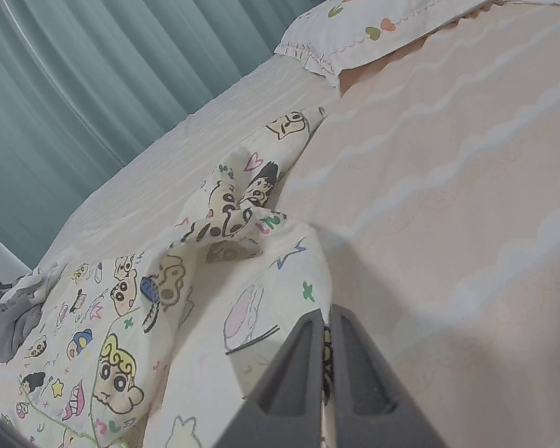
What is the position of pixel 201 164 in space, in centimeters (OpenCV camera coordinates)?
(-14.2, -10.1, 46.4)

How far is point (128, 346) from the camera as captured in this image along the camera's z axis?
0.155m

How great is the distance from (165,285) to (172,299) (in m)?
0.010

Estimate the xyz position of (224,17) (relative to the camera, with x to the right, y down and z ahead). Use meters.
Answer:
(-0.323, -1.031, 1.122)

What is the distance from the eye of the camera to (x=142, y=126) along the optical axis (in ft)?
4.724

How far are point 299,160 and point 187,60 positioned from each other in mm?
1367

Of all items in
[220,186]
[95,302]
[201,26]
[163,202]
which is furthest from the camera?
[201,26]

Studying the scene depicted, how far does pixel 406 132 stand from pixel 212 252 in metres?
0.176

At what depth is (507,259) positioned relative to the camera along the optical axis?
0.096 metres

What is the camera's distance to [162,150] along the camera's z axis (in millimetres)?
861

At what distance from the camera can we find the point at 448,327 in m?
0.099

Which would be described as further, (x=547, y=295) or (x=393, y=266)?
(x=393, y=266)

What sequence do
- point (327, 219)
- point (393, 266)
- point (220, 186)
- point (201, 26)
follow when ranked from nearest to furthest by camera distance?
point (393, 266) → point (327, 219) → point (220, 186) → point (201, 26)

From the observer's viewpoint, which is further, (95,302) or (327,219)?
(95,302)

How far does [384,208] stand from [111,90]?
5.552 ft

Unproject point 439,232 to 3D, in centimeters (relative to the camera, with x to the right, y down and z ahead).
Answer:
(8.3, 0.7, 12.6)

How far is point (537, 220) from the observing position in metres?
0.094

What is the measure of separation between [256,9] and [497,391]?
1.602 meters

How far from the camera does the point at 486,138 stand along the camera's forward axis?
0.140 m

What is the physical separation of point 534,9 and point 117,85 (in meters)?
1.746

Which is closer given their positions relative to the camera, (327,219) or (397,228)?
(397,228)

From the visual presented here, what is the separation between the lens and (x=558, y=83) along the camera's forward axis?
0.118 metres

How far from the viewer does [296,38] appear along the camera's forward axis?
0.636 meters
